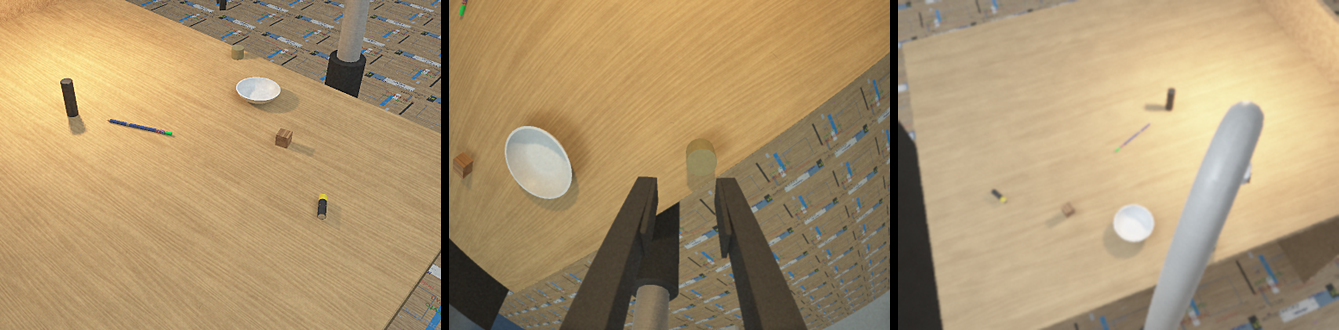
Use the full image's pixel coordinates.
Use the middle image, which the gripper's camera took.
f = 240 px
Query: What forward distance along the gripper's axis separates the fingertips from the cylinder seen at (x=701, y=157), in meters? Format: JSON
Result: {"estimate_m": 0.117}
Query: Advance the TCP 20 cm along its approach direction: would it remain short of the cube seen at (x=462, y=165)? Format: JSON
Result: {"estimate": false}
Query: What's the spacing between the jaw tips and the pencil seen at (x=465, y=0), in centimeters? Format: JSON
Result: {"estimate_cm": 35.1}
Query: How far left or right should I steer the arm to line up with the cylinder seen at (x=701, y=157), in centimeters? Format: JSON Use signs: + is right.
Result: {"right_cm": 1.4}
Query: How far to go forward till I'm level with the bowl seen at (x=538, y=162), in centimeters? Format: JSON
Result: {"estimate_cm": 13.5}
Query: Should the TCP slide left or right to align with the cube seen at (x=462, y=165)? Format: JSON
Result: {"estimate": "left"}
